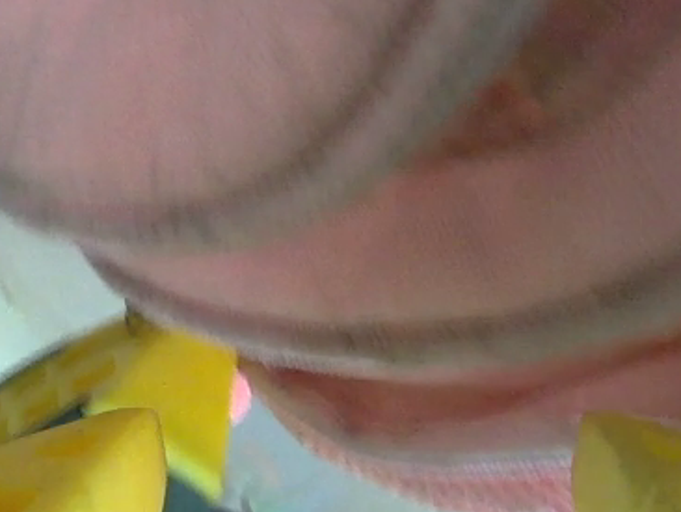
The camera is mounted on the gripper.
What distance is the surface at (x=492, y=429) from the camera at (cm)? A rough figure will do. 13 cm.
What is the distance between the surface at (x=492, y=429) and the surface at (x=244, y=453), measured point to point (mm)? 307 mm.
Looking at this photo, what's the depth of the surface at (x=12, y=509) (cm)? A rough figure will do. 8 cm.
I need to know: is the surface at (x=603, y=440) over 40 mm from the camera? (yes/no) Yes.
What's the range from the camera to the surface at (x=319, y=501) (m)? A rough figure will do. 0.38 m.
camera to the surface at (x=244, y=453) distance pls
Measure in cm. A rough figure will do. 41 cm.
